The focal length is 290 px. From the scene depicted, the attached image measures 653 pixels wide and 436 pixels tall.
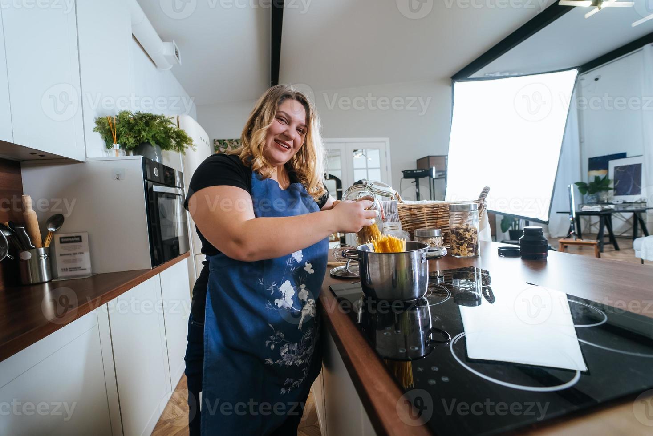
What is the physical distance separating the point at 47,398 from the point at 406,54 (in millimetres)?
5348

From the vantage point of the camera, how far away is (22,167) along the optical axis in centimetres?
141

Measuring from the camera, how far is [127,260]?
1.54 m

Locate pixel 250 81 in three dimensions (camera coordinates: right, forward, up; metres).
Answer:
(-1.12, 4.33, 2.02)

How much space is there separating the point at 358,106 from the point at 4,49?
5177 millimetres

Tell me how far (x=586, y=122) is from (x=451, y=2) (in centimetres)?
483

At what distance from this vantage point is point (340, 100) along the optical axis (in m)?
5.58

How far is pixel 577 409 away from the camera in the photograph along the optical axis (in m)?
0.31

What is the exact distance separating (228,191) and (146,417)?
1.38 meters

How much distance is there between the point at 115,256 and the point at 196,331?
0.99 m

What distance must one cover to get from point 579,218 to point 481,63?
132 inches

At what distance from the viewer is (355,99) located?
564cm

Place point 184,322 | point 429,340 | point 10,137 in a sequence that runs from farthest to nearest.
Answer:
point 184,322 > point 10,137 > point 429,340

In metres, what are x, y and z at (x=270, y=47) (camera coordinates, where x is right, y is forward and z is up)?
(-0.68, 3.55, 2.06)

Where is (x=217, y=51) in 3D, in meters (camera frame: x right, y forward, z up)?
(-1.22, 3.29, 1.86)

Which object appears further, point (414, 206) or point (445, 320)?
point (414, 206)

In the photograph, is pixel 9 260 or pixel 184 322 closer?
pixel 9 260

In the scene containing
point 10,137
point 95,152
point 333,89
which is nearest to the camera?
point 10,137

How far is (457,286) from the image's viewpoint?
0.78 metres

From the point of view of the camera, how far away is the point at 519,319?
54 centimetres

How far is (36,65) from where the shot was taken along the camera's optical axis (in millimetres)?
1195

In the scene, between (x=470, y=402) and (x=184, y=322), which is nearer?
(x=470, y=402)

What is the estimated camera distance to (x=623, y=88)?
5430 mm
